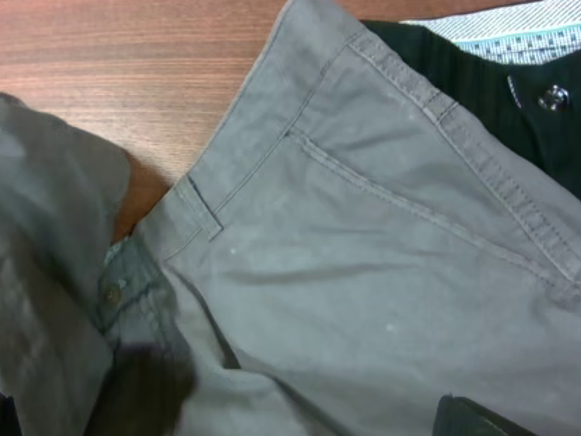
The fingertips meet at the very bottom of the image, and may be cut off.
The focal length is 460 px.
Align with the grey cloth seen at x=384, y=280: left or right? Right
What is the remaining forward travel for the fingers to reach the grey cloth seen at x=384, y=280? About 5.5 inches
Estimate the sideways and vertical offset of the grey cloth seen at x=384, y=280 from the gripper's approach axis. 3.3 inches right; 1.7 inches down
